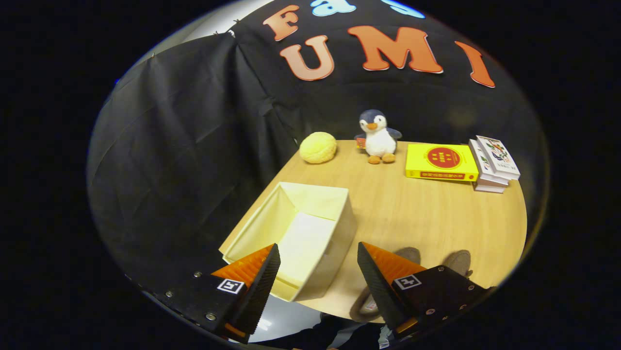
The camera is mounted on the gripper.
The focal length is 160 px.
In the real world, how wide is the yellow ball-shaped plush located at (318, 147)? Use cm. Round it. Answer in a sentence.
The span of the yellow ball-shaped plush located at (318, 147) from edge to edge is 16 cm.
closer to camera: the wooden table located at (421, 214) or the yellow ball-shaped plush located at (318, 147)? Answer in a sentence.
Of the wooden table located at (421, 214) and the yellow ball-shaped plush located at (318, 147), the shallower in depth is the wooden table.
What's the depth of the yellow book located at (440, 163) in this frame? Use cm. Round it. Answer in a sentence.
The estimated depth of the yellow book located at (440, 163) from the camera is 40 cm.
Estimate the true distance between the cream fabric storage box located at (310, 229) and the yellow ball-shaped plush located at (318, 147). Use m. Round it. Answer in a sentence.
The distance separating the cream fabric storage box located at (310, 229) and the yellow ball-shaped plush located at (318, 147) is roughly 0.37 m.
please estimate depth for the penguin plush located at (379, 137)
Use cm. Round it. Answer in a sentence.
Looking through the camera, the penguin plush located at (379, 137) is about 53 cm away.
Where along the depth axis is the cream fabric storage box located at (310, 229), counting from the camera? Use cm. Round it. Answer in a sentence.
The cream fabric storage box located at (310, 229) has a depth from the camera of 45 cm.
